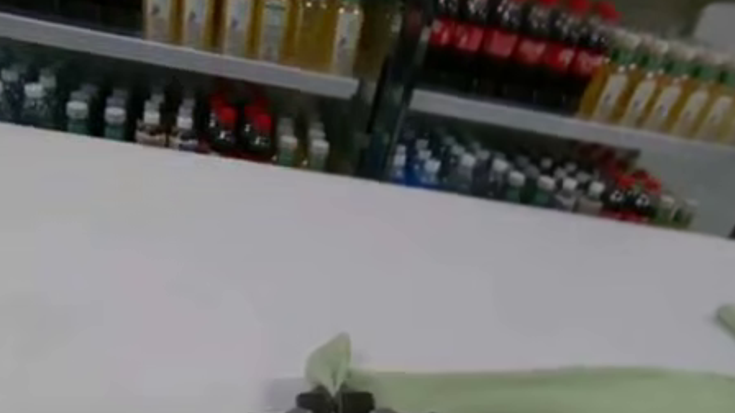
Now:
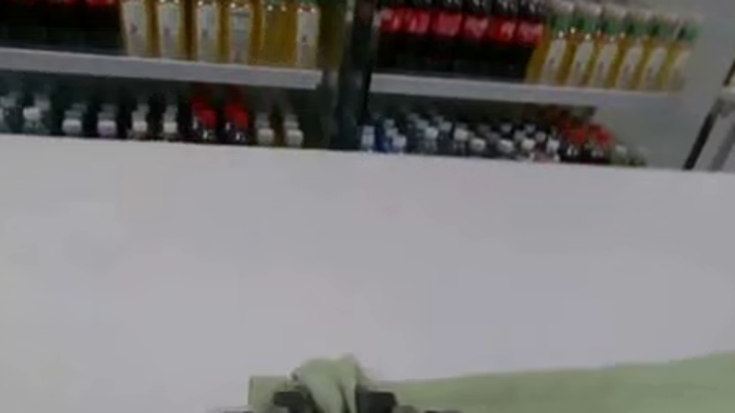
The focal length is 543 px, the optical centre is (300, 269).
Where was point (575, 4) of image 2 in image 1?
[641, 38]
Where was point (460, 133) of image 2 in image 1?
[498, 164]
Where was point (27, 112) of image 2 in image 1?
[29, 88]
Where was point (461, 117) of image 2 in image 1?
[500, 146]
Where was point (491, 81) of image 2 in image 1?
[540, 111]
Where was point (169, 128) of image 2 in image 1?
[184, 124]
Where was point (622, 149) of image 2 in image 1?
[669, 200]
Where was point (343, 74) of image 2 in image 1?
[382, 86]
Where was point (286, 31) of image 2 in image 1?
[323, 32]
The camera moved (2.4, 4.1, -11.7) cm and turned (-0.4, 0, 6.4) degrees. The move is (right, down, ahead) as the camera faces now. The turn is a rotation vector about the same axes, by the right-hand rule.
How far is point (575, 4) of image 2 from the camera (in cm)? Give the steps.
Match in image 1: (641, 38)
Lens distortion: small
Corrected for the turn = (641, 38) rotated by (0.4, 0, -6.4) degrees = (614, -3)
Shift in x = 614 - 575 = 39 px
Pixels from centre = 614 - 300 = 314 px
Depth = (focal length * move right - pixels from centre * move ahead) / shift = (543 * 2.4 - 314 * (-11.7)) / 39 = (1303.2 - (-3673.8)) / 39 = 4977 / 39 = 127.6 cm
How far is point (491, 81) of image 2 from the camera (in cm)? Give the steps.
Match in image 1: (540, 111)
Lens distortion: small
Corrected for the turn = (540, 111) rotated by (0.4, 0, -6.4) degrees = (521, 81)
Shift in x = 521 - 491 = 30 px
Pixels from centre = 521 - 300 = 221 px
Depth = (focal length * move right - pixels from centre * move ahead) / shift = (543 * 2.4 - 221 * (-11.7)) / 30 = (1303.2 - (-2585.7)) / 30 = 3888.9 / 30 = 129.6 cm
